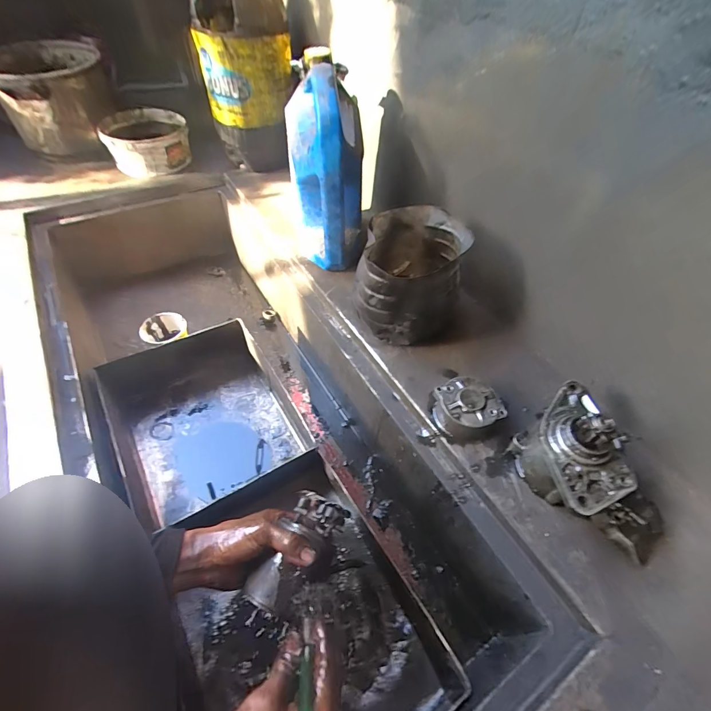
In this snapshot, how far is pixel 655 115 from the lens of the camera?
1.204 ft

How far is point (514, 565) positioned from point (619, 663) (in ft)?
0.384

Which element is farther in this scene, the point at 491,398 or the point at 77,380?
the point at 77,380

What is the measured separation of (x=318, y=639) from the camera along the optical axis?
14.28 inches

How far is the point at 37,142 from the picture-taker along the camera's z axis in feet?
2.909

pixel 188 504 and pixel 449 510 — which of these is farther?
pixel 188 504

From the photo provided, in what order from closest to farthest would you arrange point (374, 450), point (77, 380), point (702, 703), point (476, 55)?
point (702, 703)
point (476, 55)
point (77, 380)
point (374, 450)

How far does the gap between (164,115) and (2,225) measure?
466mm

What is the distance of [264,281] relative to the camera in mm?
930

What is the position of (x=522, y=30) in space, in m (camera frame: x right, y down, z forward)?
(0.201, -0.391, 0.447)

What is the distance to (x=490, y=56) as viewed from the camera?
0.475 m

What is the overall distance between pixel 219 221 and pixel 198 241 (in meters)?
0.080

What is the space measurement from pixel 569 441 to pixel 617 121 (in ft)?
1.168

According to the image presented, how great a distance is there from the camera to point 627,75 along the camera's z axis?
37.5 cm

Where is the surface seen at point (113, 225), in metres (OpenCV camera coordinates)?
(-0.598, -0.320, 0.915)

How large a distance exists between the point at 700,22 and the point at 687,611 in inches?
22.21

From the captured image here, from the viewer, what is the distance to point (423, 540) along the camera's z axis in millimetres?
623

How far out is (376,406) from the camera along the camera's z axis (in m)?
0.592

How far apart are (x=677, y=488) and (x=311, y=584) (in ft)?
1.533

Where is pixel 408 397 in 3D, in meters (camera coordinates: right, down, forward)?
(0.081, 0.063, 0.565)

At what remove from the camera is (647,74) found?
1.180ft

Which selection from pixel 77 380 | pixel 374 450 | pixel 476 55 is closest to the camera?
pixel 476 55
